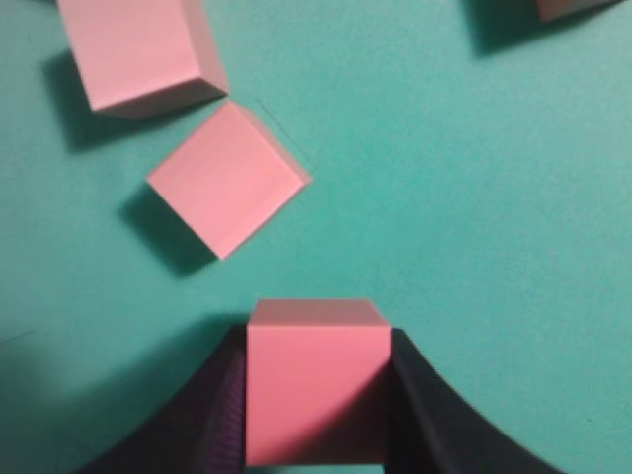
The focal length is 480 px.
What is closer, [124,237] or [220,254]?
[220,254]

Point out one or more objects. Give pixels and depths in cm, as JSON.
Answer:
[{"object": "cube", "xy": [314, 379], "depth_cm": 10.0}]

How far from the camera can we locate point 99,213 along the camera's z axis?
16.2 cm

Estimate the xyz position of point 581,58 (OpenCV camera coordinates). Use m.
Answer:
(0.081, -0.050, 0.151)

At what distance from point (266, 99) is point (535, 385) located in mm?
128

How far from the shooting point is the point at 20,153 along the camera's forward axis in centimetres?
16.2

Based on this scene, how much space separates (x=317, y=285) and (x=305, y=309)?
45mm

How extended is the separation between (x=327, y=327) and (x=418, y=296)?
0.223ft

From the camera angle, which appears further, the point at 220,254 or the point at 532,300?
the point at 532,300

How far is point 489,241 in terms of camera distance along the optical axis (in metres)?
0.156

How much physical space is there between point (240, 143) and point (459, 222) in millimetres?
75

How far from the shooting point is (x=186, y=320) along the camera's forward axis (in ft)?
0.539

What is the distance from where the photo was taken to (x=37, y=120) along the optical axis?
0.160 metres

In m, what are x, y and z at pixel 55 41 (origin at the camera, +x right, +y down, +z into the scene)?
(-0.085, -0.057, 0.158)

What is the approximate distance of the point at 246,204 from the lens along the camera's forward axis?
130mm

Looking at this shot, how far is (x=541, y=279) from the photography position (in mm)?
158

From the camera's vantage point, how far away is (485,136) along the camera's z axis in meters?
0.153
